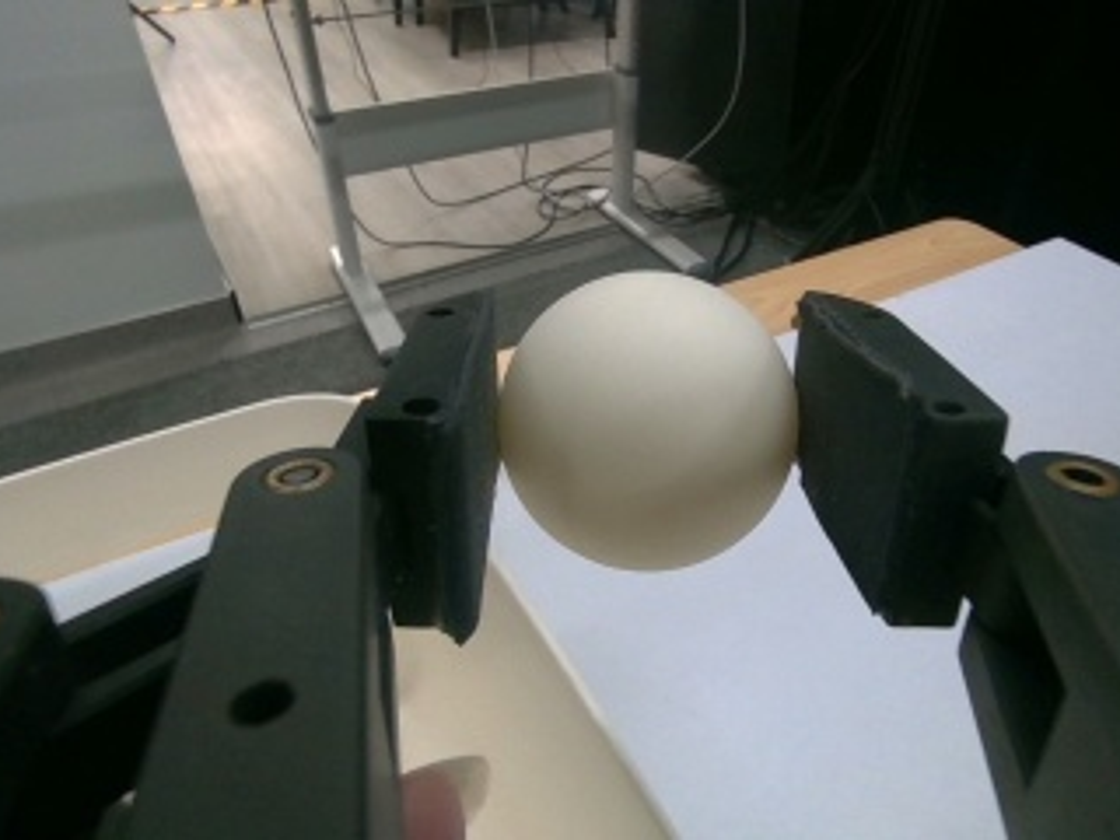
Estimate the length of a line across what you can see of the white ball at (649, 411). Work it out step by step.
True size ~ 4.5 cm
Edges: (649, 274), (649, 568)
Size in pixels = 568 - 274 = 294 px
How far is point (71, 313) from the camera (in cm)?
162.4
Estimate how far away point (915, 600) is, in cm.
8.8
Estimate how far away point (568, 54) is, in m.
3.532
